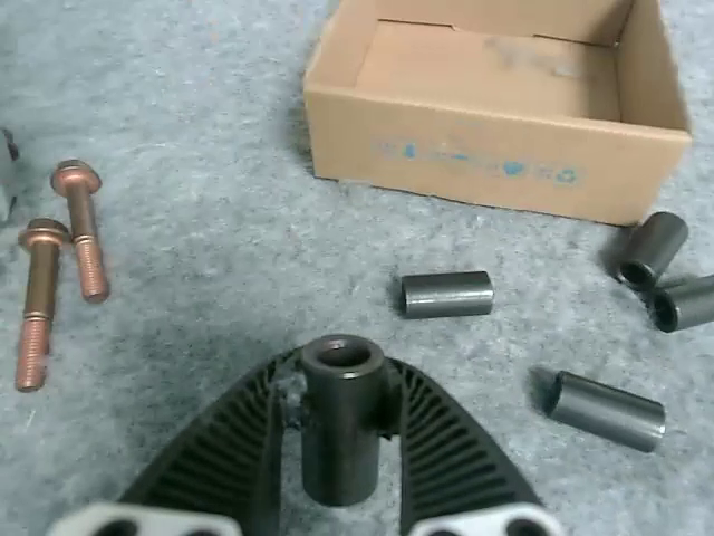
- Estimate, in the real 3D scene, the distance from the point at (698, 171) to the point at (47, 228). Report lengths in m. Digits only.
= 0.31
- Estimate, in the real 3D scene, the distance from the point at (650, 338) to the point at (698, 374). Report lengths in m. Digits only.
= 0.02
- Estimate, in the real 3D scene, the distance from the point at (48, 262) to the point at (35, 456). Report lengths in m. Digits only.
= 0.08
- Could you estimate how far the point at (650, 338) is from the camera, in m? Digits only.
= 0.20
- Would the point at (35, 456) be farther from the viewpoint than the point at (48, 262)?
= no
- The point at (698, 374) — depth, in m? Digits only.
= 0.19
